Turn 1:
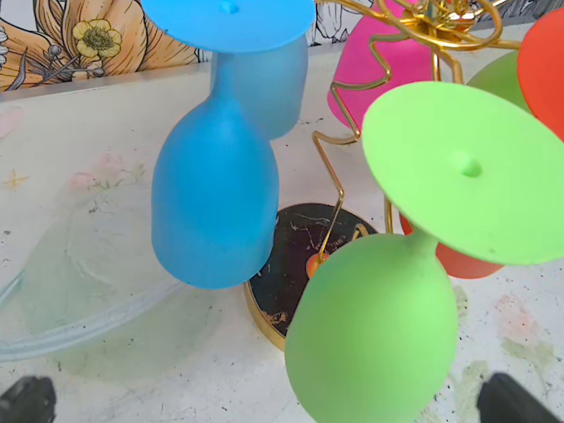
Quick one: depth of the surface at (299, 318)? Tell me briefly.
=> 24.5 cm from the camera.
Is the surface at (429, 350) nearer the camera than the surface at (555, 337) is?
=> yes
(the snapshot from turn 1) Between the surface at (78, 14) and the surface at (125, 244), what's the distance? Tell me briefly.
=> approx 28.7 cm
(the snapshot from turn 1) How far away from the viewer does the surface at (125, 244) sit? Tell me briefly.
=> 46.2 cm, roughly.
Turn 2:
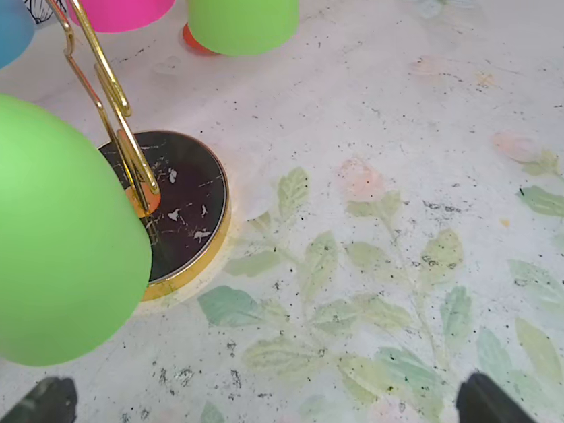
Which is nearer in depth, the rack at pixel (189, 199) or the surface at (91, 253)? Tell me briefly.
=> The surface at (91, 253) is closer.
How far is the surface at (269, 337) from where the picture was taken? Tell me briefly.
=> About 35.6 cm.
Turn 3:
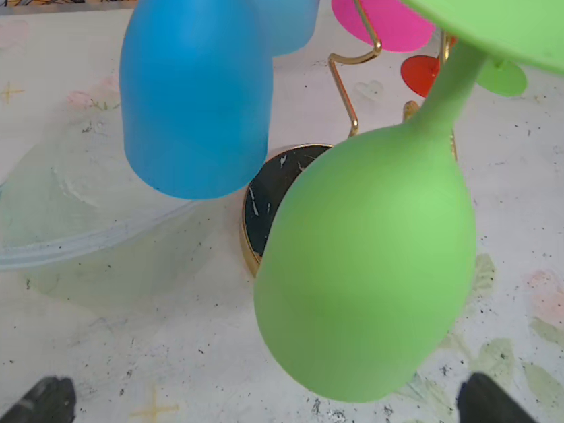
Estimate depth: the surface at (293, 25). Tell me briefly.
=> Looks like 29.8 cm.
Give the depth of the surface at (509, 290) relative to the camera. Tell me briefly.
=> I'd estimate 41.1 cm.
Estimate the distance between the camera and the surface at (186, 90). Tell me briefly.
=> Roughly 19.1 cm from the viewpoint.
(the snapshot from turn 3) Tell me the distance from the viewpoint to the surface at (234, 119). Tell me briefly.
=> Depth: 20.9 cm.
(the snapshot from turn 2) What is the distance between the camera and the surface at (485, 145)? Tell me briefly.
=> I'd say 44.9 cm.
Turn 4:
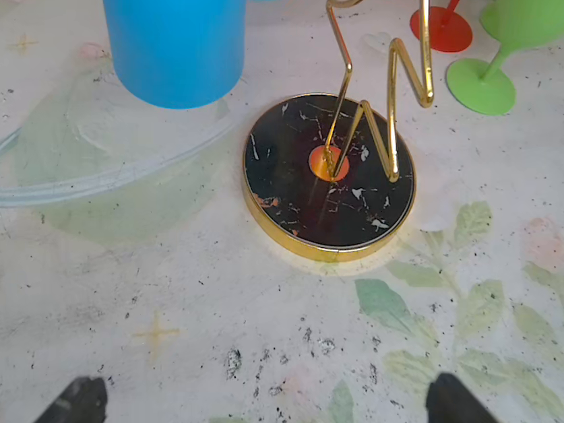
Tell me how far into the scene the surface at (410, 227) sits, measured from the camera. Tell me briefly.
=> 40.5 cm.
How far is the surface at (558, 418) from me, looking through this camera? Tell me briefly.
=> Approximately 35.0 cm.
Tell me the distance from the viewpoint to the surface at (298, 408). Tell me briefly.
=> Around 33.3 cm.
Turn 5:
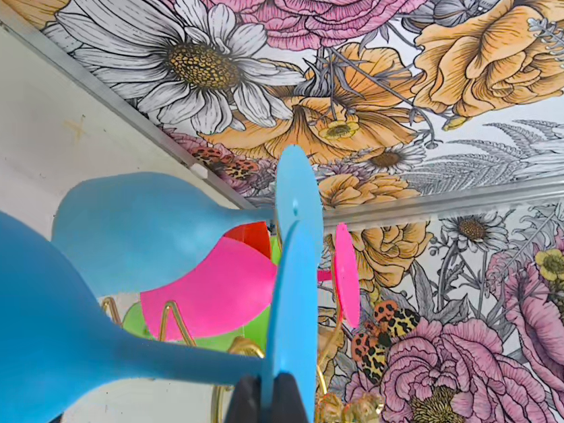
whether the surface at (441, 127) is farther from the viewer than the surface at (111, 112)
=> yes
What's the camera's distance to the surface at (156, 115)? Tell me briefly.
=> Around 67.7 cm.
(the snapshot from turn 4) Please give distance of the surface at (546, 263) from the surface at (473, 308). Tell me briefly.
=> Close to 8.4 cm.
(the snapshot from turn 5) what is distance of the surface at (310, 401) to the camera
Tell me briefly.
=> 12.6 cm, roughly.
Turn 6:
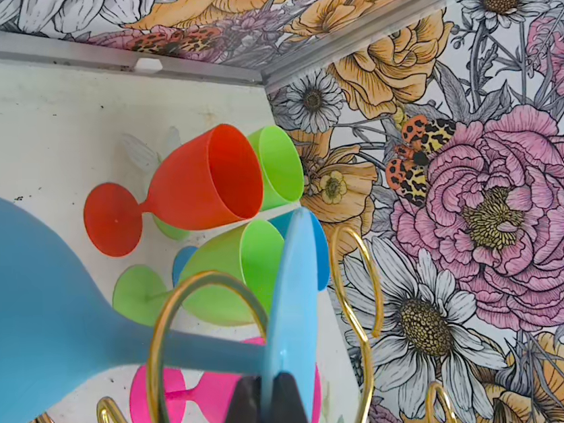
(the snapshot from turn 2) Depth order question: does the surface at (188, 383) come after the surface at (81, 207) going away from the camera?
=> yes
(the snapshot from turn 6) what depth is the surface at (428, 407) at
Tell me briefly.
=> The surface at (428, 407) sits about 89.0 cm away.
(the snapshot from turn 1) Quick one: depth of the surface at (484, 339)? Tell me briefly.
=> Approximately 46.6 cm.
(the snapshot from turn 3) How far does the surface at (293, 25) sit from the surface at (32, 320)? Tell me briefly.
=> approx 27.3 cm
